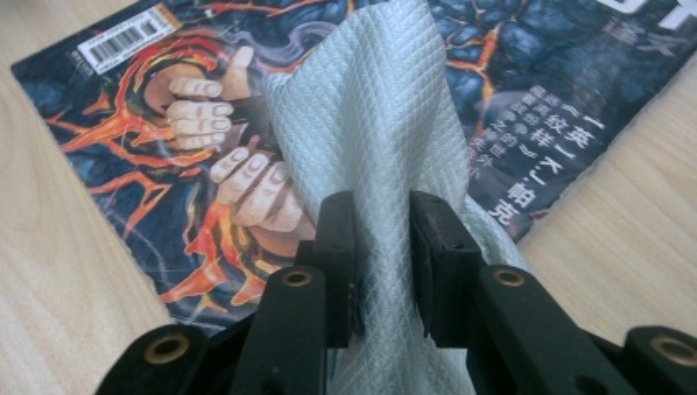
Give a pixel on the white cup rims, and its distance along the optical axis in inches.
no white cup rims visible
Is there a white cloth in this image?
yes
